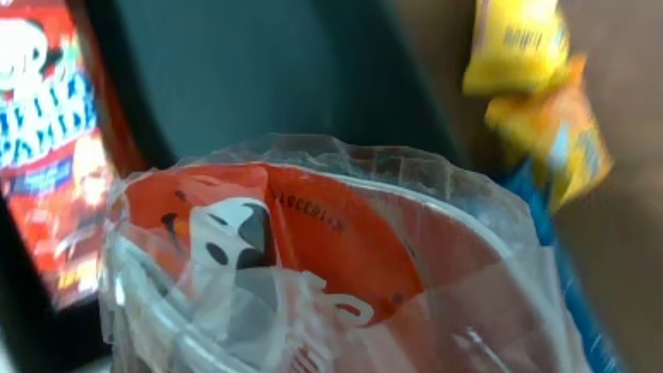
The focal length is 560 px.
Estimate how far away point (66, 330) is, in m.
0.245
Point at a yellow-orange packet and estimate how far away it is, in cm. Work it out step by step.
Pixel: (547, 124)
Edges: (538, 95), (587, 190)
Span in the image = √((587 − 538)² + (190 − 95)²) = 107 px
True span ≈ 5.6 cm
Depth = focal length × true span / span in the image = 560 × 5.6 / 107 = 29.3 cm
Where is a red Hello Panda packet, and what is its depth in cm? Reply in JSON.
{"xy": [7, 23], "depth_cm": 23.2}
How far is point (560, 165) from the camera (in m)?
0.282
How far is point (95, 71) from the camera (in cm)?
24.8
